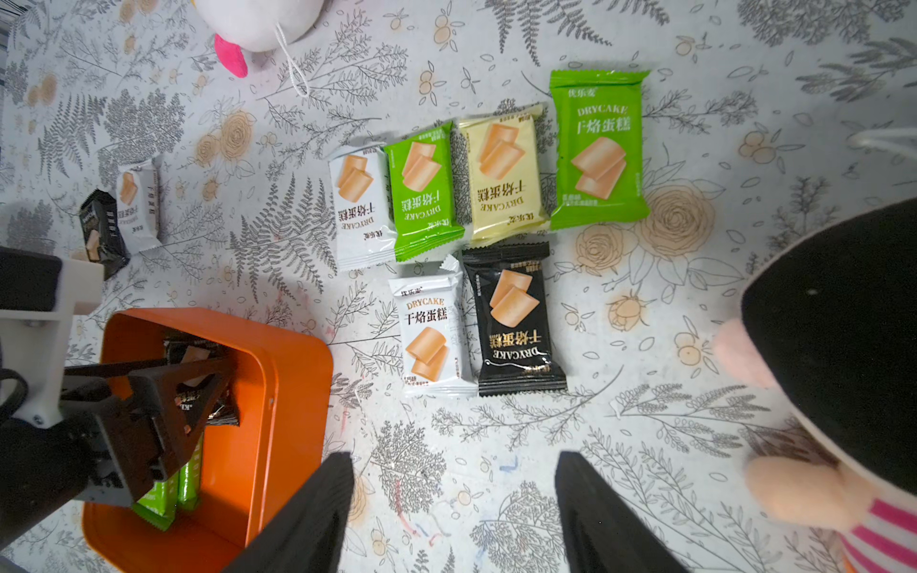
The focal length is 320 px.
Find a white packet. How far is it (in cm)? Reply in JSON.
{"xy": [428, 297], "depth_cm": 21.4}
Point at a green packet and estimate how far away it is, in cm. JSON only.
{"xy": [597, 96], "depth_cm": 18.2}
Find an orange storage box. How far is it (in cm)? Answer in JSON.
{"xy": [262, 458], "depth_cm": 20.5}
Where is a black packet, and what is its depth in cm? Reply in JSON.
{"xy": [520, 368], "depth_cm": 19.4}
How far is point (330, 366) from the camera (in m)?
0.25
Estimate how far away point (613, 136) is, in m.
0.18
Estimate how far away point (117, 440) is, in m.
0.18
